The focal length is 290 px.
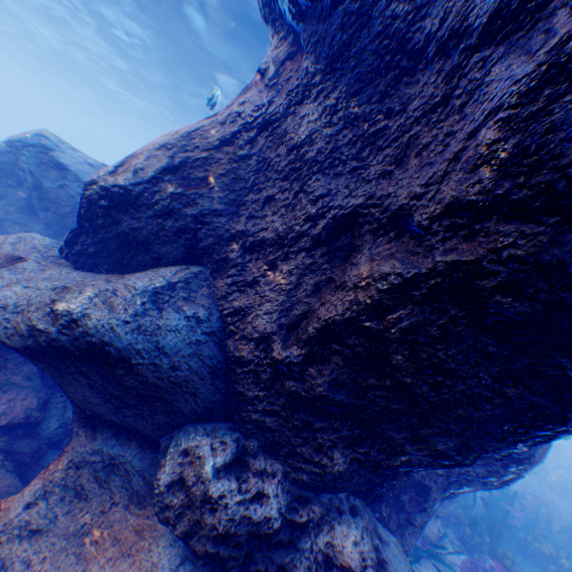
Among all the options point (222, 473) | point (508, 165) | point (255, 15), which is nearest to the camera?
point (508, 165)

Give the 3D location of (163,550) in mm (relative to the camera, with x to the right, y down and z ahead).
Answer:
(-1334, 2877, 3105)

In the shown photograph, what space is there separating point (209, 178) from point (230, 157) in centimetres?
41

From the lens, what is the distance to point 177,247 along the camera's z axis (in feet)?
13.2

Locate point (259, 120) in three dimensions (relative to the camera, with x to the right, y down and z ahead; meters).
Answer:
(-0.36, -2.27, 3.92)

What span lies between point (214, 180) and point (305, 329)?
7.98 feet

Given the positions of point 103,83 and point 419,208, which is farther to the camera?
point 103,83

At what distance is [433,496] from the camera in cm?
483

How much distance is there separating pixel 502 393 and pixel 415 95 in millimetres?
2701

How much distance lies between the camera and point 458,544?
25.3 ft

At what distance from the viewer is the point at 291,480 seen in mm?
3297

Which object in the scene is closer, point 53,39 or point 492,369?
point 492,369

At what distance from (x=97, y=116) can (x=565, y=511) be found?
65.0m

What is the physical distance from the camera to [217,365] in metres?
3.54

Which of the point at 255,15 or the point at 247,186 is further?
the point at 255,15

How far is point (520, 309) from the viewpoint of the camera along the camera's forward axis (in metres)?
1.90

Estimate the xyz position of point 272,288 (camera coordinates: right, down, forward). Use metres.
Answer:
(-0.17, 0.03, 3.51)

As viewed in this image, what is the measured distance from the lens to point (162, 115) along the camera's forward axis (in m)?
28.8

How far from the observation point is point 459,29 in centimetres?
220

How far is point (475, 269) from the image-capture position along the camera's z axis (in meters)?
2.01

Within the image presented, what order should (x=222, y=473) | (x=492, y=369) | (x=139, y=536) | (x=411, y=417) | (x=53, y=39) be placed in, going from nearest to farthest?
1. (x=492, y=369)
2. (x=411, y=417)
3. (x=222, y=473)
4. (x=139, y=536)
5. (x=53, y=39)

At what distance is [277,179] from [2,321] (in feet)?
11.9

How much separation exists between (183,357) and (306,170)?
8.67 feet
